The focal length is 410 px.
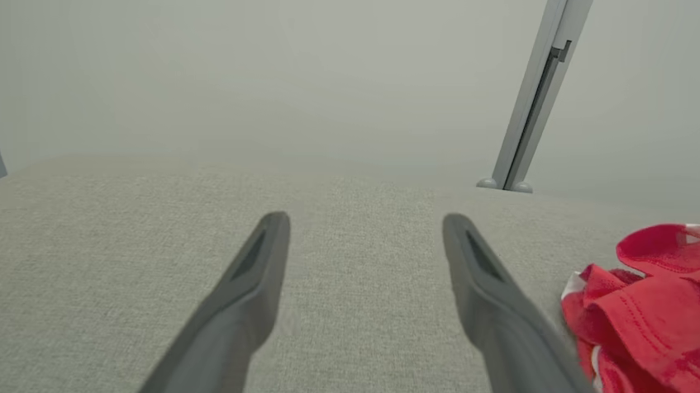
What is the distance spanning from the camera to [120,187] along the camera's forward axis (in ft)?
1.273

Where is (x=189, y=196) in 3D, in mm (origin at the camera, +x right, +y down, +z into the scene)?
(-146, 0, 380)

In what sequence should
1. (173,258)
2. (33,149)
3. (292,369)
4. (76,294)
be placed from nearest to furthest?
(292,369)
(76,294)
(173,258)
(33,149)

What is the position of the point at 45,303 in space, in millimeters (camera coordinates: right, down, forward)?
(-189, 67, 258)

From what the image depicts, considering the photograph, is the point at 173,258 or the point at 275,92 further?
the point at 275,92

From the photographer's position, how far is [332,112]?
2.335ft

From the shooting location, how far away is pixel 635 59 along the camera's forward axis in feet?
2.042

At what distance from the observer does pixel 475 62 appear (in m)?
0.648

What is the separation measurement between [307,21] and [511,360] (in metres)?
0.655

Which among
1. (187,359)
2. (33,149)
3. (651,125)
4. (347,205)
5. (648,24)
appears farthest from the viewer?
(33,149)

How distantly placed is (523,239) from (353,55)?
0.431 meters

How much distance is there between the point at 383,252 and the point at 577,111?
1.789ft

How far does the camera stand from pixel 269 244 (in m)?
0.091

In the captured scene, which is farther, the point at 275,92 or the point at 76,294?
the point at 275,92

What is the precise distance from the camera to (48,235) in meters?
0.319

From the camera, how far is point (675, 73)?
2.054 ft

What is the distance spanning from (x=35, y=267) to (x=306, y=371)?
207 millimetres

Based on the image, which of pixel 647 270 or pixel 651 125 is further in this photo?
pixel 651 125

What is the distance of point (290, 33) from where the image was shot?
2.133ft

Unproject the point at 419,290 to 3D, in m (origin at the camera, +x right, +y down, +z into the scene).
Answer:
(0.049, 0.067, 0.286)

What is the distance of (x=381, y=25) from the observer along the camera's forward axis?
632 millimetres

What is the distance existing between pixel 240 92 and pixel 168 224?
42.4 centimetres

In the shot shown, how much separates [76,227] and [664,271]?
1.373 feet
